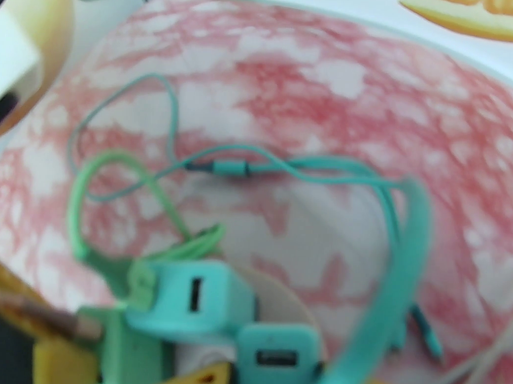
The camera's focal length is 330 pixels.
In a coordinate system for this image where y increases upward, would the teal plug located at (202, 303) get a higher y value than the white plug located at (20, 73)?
no

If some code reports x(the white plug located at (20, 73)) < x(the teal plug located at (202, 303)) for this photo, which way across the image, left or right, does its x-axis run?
right

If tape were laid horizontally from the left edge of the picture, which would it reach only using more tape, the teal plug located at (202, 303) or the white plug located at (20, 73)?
the teal plug

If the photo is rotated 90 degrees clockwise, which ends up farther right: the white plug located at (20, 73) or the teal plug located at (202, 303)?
the white plug

